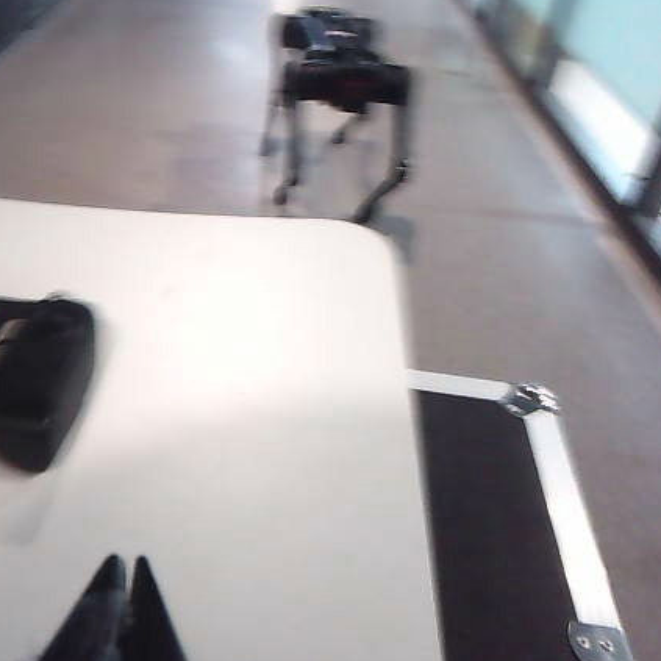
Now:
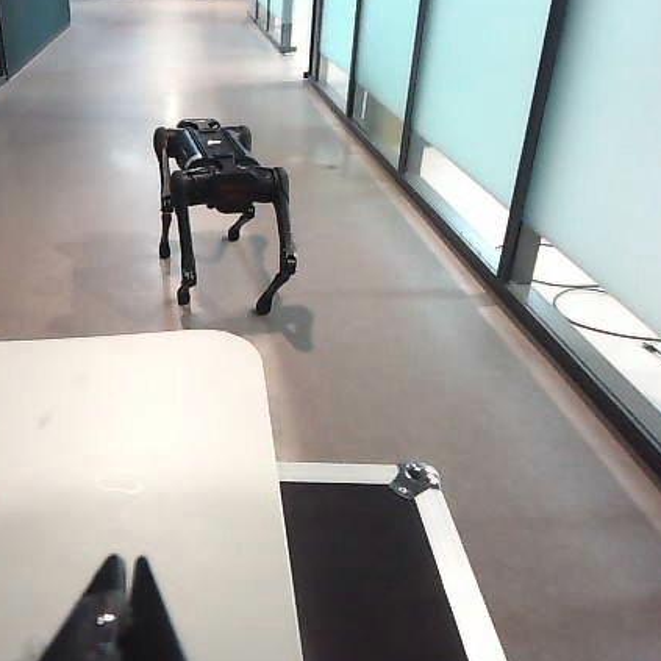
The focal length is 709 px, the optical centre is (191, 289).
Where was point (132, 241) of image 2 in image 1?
[233, 135]
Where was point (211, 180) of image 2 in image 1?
[328, 74]
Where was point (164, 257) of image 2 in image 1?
[265, 154]
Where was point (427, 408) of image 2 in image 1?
[527, 336]
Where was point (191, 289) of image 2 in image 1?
[290, 189]
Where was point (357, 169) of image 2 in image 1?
[482, 78]
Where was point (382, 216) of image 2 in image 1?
[504, 131]
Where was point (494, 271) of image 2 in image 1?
[619, 199]
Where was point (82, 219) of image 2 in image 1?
[185, 107]
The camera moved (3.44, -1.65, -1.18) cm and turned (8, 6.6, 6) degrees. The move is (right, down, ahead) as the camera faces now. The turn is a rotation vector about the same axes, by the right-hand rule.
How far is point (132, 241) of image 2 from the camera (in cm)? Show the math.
Same point in image 1: (233, 135)
Lens distortion: small
With the camera's turn undone = (233, 135) rotated by (-8, -6.6, -6) degrees = (140, 237)
Shift in x = 140 − 132 = 8 px, too small to triangulate
Depth by eye ≈ 253.6 cm
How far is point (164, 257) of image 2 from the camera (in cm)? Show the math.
Same point in image 1: (265, 154)
Lens distortion: small
With the camera's turn undone = (265, 154) rotated by (-8, -6.6, -6) degrees = (173, 252)
Shift in x = 173 − 164 = 9 px, too small to triangulate
Depth by eye ≈ 242.6 cm
